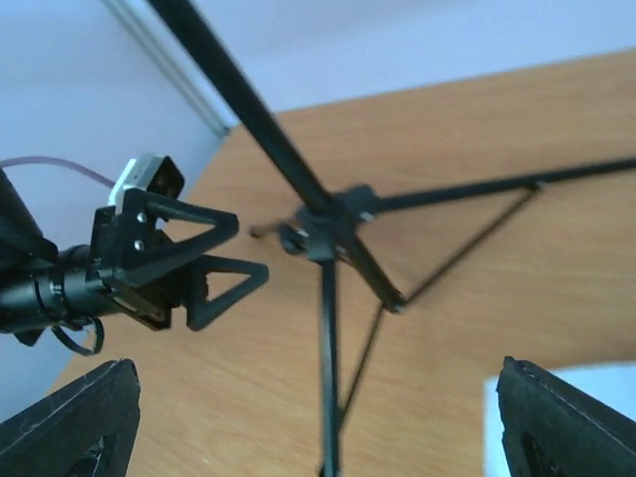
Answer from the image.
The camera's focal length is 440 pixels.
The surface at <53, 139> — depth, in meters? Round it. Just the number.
0.71
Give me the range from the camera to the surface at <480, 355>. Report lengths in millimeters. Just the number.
370
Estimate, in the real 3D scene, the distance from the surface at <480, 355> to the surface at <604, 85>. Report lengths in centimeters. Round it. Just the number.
34
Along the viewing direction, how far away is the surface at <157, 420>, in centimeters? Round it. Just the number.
51
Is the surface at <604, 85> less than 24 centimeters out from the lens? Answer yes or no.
No
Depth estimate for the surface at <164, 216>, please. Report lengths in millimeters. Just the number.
296
